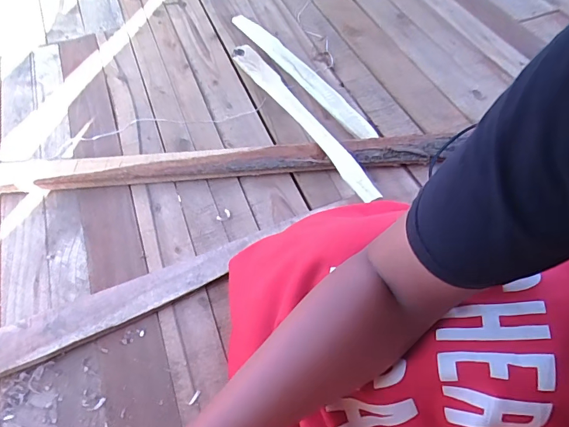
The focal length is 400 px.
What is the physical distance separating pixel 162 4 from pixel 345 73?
1.677ft

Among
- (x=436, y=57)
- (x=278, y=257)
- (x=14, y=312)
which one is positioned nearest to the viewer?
(x=278, y=257)

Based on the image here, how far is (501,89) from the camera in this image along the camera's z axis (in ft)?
2.604

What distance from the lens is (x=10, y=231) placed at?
636mm

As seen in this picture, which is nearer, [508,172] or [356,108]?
[508,172]

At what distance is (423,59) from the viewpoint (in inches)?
33.57

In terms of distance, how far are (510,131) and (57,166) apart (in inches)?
26.55

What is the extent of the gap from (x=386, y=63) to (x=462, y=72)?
0.162m

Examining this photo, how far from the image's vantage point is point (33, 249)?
2.025 ft

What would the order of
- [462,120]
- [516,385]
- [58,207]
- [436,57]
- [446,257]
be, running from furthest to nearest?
1. [436,57]
2. [462,120]
3. [58,207]
4. [516,385]
5. [446,257]

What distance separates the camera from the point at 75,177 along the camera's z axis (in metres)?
0.652

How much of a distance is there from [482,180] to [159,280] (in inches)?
17.73

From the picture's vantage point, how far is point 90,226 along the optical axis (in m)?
0.631

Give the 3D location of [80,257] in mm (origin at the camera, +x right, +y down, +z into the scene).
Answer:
(-307, 65, 606)

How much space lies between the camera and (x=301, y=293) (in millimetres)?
446

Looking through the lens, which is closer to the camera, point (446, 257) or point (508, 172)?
point (508, 172)

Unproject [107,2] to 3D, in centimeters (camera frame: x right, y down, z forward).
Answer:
(-43.5, -52.1, 97.9)

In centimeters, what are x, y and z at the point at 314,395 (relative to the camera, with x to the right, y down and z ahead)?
(2.4, 14.2, 31.7)

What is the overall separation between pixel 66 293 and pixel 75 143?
0.291 m

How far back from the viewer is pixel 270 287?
0.478 meters

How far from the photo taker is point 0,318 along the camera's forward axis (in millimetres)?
557

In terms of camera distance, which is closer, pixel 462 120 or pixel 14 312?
pixel 14 312

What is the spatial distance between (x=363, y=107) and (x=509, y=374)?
0.574 metres
